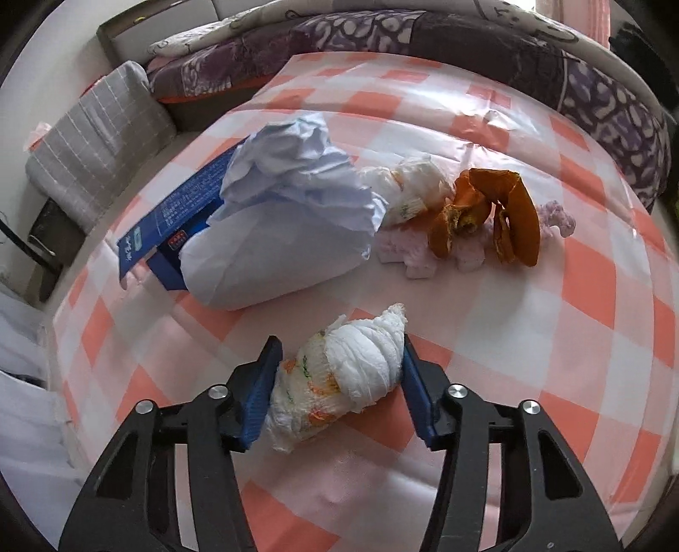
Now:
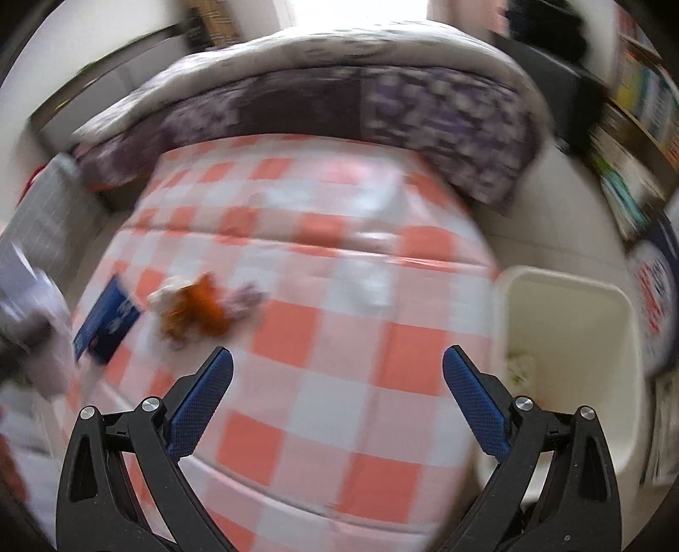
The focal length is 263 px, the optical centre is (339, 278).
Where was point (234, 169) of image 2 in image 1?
[434, 80]
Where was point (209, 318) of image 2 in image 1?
[529, 231]
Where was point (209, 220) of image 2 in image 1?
[428, 115]
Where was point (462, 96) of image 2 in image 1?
[634, 112]
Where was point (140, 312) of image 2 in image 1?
hidden
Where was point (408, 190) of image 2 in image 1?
[620, 175]
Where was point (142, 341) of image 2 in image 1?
hidden
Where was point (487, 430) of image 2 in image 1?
on the gripper
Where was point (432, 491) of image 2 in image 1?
out of view
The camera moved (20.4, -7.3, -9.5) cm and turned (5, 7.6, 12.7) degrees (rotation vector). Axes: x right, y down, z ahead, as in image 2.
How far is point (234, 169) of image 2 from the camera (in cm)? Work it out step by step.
Same point in image 1: (434, 80)
Lens distortion: too large to triangulate
Depth by eye: about 38.2 cm
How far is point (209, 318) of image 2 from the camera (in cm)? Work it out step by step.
Same point in image 1: (529, 231)
Lens distortion: too large to triangulate
Depth by eye: about 22.5 cm
